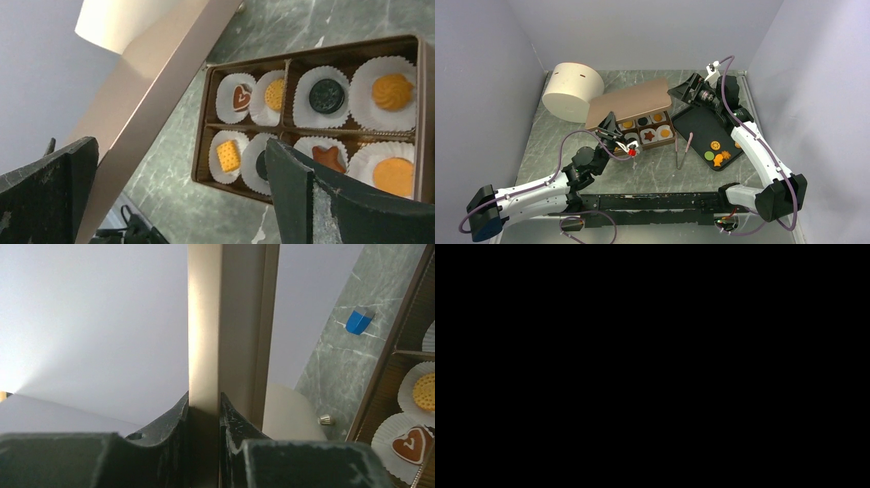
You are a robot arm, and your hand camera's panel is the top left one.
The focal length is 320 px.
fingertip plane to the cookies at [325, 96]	190 mm
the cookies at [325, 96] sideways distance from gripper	176 mm to the right
